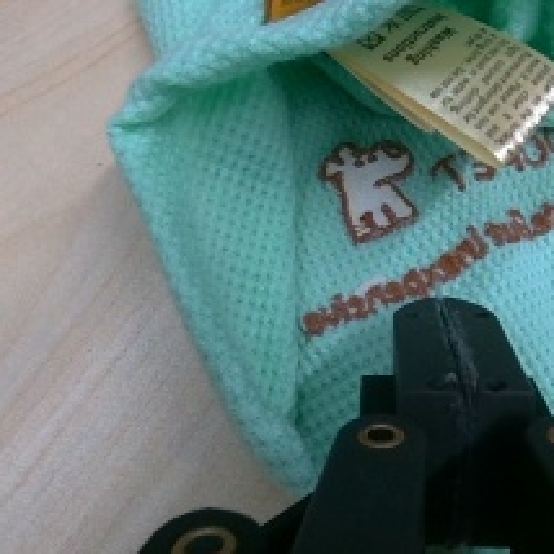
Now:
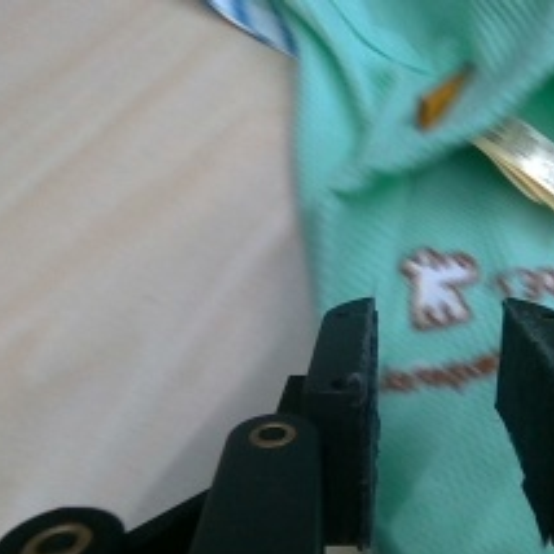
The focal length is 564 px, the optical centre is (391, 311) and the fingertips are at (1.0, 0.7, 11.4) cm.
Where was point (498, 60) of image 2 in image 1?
out of view
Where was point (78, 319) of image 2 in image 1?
[5, 183]
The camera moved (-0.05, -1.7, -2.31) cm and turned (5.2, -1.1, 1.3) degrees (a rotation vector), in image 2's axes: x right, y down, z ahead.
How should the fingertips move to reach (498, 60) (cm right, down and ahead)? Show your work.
Same point in image 1: out of view, so can't triangulate
Depth ≈ 16.1 cm
Right of the camera = (x − centre x) × depth ÷ focal length = (498 − 391) × 16.1 ÷ 564 = 3.1 cm
Down from the camera = (y − centre y) × depth ÷ focal length = (60 − 311) × 16.1 ÷ 564 = -7.2 cm
From the fingertips = (right, down, depth) − fingertips = (3.1, -7.2, 16.1) − (1.0, 0.7, 11.4) = (2.1, -7.9, 4.7) cm
Between the fingers? no
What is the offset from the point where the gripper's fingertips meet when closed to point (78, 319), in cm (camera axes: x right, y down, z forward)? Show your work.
Same point in image 1: (5, 183)
Lens distortion: small
Corrected for the turn = (5, 183) rotated by (-5.2, 1.1, -1.3) degrees = (24, 246)
Parallax in y = 246 − 319 = -73 px
Pixels from centre = 246 − 311 = -65 px
Depth = (focal length × move down − pixels from centre × move ahead) ÷ parallax = (564 × (-1.7) − (-65) × (-2.31)) ÷ (-73) = (-958.8 − 150.15) ÷ (-73) = -1108.95 ÷ (-73) = 15.2 cm
Right of the camera = (x − centre x) × depth ÷ focal length = (78 − 391) × 15.2 ÷ 564 = -8.4 cm
Down from the camera = (y − centre y) × depth ÷ focal length = (319 − 311) × 15.2 ÷ 564 = 0.2 cm
From the fingertips = (right, down, depth) − fingertips = (-8.4, 0.2, 15.2) − (1.0, 0.7, 11.4) = (-9.4, -0.5, 3.8) cm
Between the fingers? no
